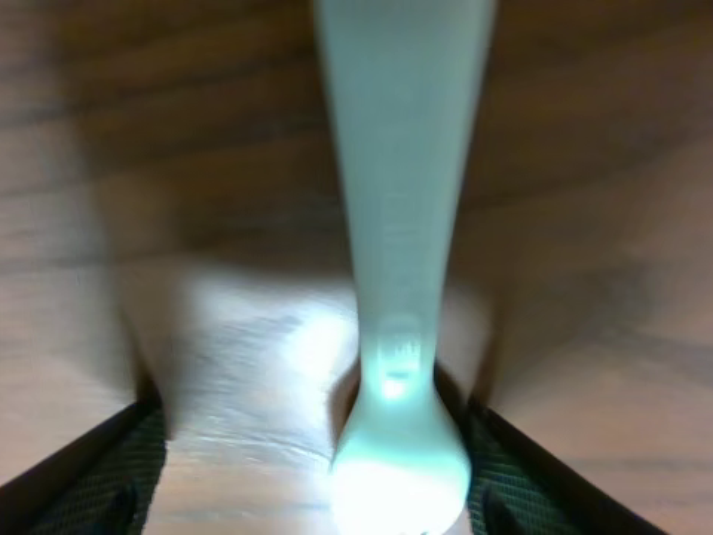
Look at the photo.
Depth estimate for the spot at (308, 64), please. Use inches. The camera is 2.4 in from the spot at (308, 64).
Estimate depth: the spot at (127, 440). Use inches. It's roughly 3.1 in from the lens.
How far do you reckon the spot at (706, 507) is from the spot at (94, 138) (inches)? About 5.8 in apart.
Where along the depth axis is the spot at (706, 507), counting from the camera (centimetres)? Close to 11.7 cm.
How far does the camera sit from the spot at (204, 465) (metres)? Maybe 0.101 m.
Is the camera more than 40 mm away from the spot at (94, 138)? yes
